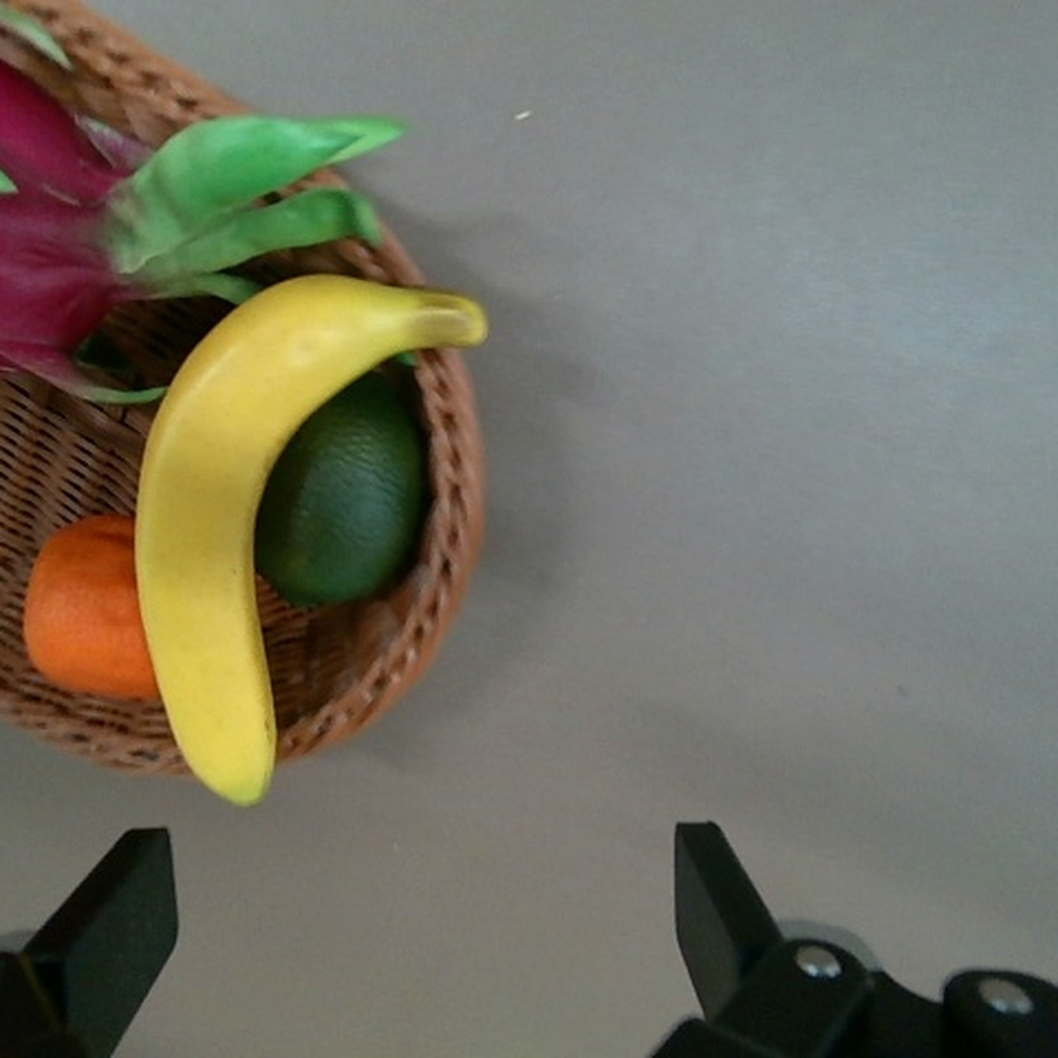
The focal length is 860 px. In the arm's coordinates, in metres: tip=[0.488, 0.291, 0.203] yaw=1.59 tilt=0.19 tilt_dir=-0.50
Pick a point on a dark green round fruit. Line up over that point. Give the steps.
Dark green round fruit: pixel (344, 490)
Where the gripper would land: (496, 537)
Gap right in the picture ≈ -0.045 m
Gap up in the picture ≈ 0.039 m
Picture right, in the arm's axes = (cos(yaw), sin(yaw)) = (cos(1.59), sin(1.59)) = (-0.019, 1.000)
Picture up, in the arm's axes = (-sin(yaw), cos(yaw)) = (-1.000, -0.019)
Move = gap right × picture right + gap up × picture up = -0.045 × (-0.019, 1.000) + 0.039 × (-1.000, -0.019) = (-0.038, -0.046) m
Goal = tip + move = (0.488, 0.291) + (-0.038, -0.046) = (0.450, 0.245) m
Distance to move = √((-0.038)² + (-0.046)²) = 0.060 m
Lined up before moving (within 0.02 m)? 0.060 ≥ 0.02, so no
